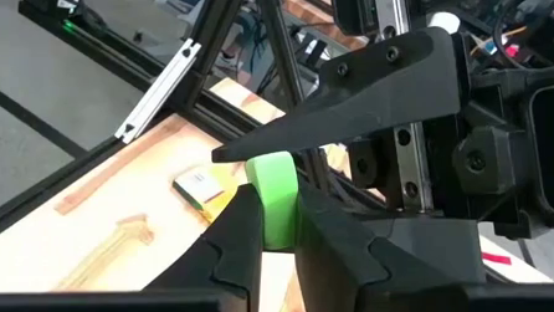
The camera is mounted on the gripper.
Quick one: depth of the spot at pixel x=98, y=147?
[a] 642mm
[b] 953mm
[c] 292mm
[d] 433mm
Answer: d
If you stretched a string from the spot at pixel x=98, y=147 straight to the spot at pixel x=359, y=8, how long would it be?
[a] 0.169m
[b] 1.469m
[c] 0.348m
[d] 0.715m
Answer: c
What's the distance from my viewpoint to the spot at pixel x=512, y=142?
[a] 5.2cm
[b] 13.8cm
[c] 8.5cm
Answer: b
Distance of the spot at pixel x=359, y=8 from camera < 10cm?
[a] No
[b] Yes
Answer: a
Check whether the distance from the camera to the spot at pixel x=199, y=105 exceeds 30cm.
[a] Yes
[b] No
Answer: a
